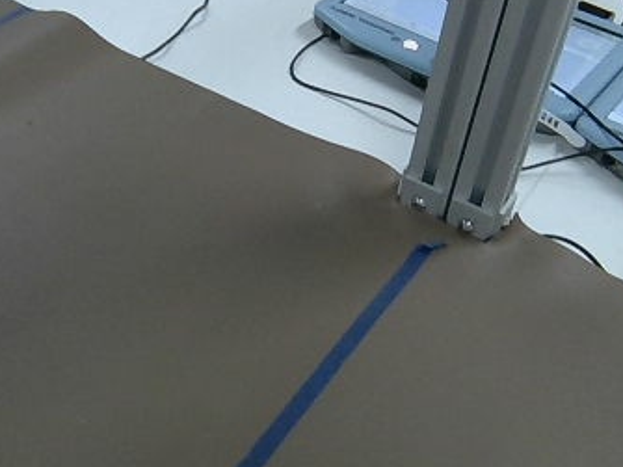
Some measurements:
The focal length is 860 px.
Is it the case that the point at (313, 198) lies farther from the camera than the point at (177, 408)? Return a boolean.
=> True
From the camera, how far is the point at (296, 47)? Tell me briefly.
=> Somewhere near 930 mm.
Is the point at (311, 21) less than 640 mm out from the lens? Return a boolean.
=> False
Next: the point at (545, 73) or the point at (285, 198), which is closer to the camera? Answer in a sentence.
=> The point at (545, 73) is nearer the lens.
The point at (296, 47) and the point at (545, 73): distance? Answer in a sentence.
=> My estimate is 503 mm.
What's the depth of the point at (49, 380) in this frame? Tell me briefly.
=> Estimated at 438 mm.
